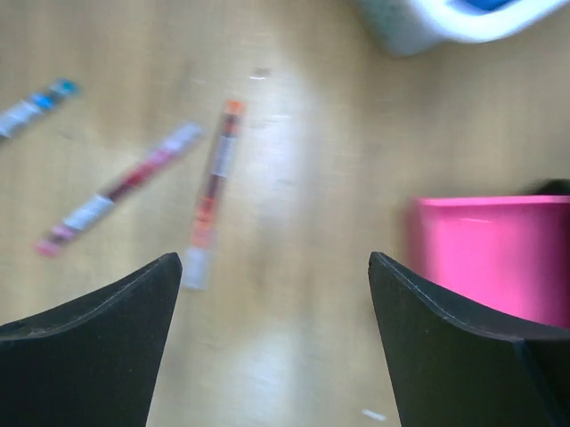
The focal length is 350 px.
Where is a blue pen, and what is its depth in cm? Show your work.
Location: (14, 119)
Edges: (29, 97), (41, 116)
Apparent size = sqrt((41 - 29)**2 + (116 - 97)**2) = 22 px
True size ~ 1.7 cm
Depth = focal length * true size / apparent size = 350 * 1.7 / 22 = 27.0 cm
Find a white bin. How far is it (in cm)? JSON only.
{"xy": [411, 27], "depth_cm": 23.7}
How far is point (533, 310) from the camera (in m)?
0.27
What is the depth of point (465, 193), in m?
0.28
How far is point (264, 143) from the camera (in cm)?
26.9
